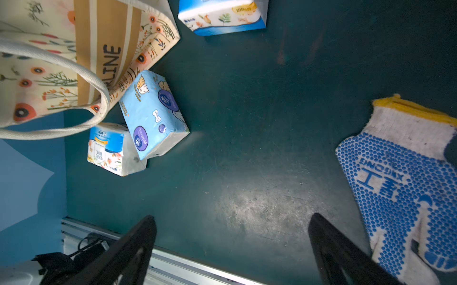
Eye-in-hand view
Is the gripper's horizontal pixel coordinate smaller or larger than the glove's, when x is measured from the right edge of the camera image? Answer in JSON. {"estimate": "larger"}
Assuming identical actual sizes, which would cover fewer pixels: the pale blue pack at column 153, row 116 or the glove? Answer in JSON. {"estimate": "the pale blue pack"}
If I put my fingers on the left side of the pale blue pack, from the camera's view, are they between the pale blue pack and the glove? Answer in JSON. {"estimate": "no"}
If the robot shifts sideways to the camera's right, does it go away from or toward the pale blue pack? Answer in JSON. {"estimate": "away from"}
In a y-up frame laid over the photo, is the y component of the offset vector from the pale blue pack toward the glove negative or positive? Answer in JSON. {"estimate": "negative"}
